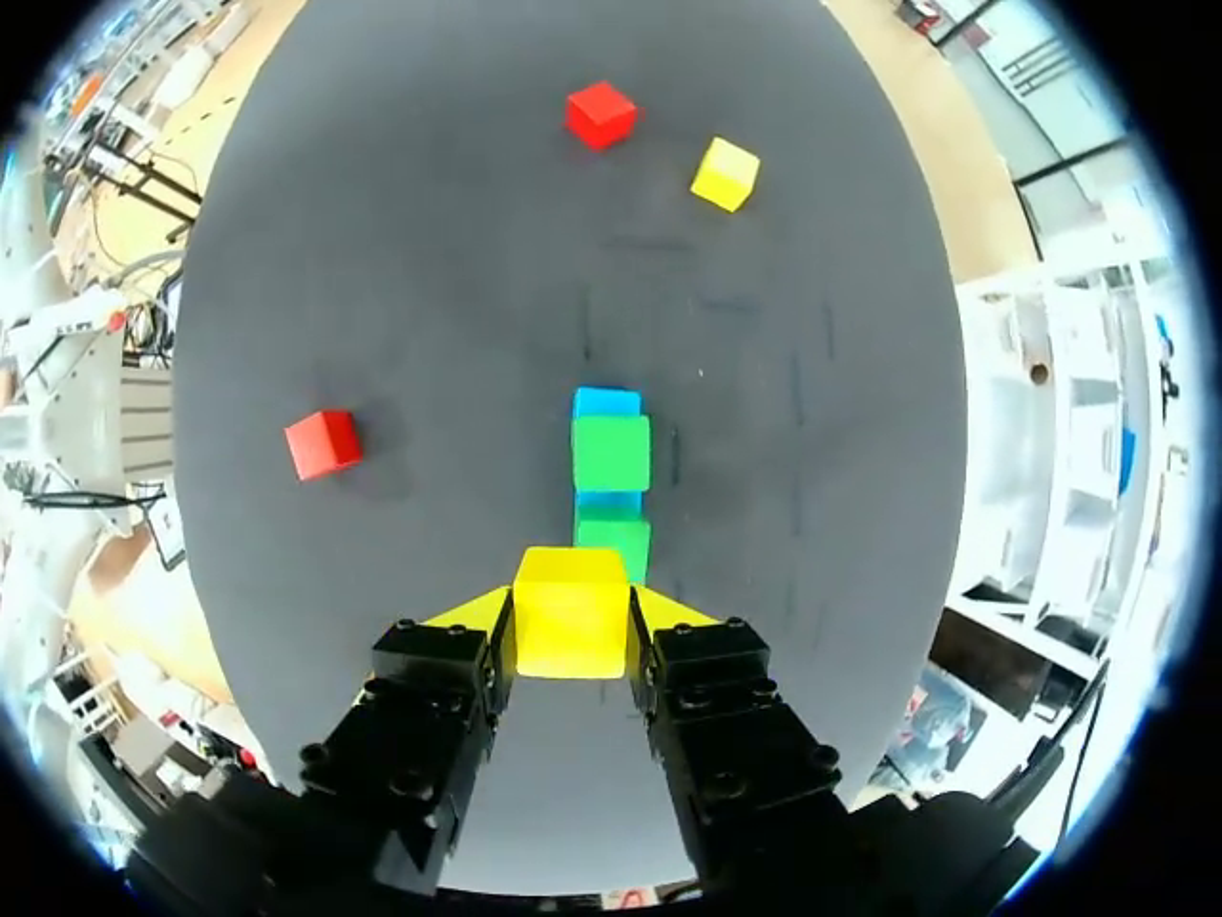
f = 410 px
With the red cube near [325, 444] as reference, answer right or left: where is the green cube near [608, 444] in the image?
Right
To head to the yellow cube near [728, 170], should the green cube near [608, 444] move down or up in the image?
Up
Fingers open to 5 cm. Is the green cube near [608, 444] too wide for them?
No
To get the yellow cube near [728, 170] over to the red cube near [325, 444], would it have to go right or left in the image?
Left
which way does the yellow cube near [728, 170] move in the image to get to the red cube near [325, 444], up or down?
Down
